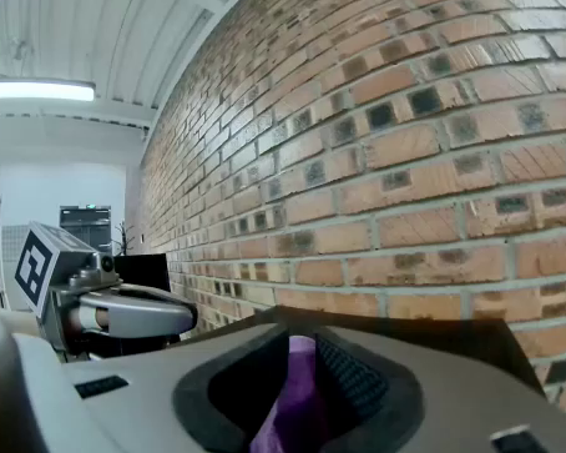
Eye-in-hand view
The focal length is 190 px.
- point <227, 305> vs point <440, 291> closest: Point <440, 291>.
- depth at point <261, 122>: 45 cm.
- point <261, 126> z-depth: 45 cm.
